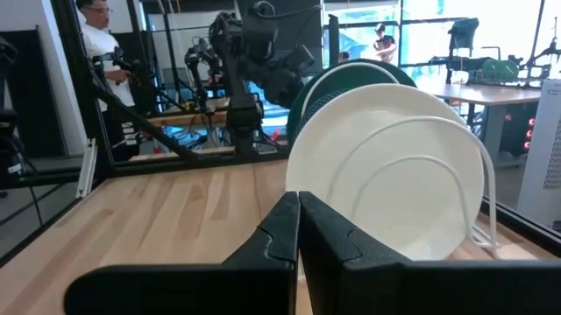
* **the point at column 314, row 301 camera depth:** 8 centimeters
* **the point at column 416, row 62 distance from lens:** 430 centimeters
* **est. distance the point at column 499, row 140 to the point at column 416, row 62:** 221 centimeters
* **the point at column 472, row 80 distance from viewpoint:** 319 centimeters
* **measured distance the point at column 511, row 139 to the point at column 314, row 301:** 340 centimeters
